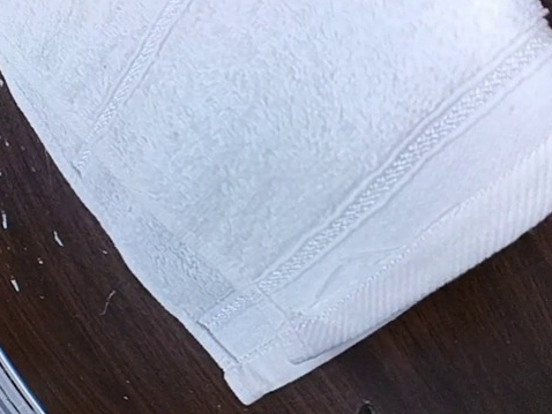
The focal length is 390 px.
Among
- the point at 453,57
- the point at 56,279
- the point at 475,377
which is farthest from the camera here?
the point at 56,279

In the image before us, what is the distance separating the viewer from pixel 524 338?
0.090 m

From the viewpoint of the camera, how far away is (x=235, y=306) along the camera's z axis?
0.117 m

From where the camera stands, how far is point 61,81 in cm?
12.0

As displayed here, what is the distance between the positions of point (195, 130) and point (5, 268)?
0.444ft

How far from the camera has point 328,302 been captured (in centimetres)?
10.4

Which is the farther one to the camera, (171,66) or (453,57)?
(171,66)

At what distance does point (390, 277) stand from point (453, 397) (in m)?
0.048

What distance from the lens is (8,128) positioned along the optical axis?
13.7 centimetres

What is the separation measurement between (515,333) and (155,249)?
11.3 cm

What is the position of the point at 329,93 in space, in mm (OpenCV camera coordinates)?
(13, -27, 91)

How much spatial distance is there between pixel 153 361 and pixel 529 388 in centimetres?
13.4

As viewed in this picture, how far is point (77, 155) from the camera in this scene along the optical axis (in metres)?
0.125

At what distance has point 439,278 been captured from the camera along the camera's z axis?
0.295ft

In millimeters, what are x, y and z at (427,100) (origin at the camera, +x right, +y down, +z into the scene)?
(34, -24, 81)

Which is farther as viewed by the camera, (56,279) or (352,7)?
(56,279)

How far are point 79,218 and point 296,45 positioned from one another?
9.8 centimetres

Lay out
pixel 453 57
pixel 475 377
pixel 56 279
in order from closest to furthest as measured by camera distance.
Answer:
pixel 453 57
pixel 475 377
pixel 56 279

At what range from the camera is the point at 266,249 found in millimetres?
108

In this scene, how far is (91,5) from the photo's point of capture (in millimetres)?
109

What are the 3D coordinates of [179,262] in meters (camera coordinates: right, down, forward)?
(-0.030, 0.017, 0.120)
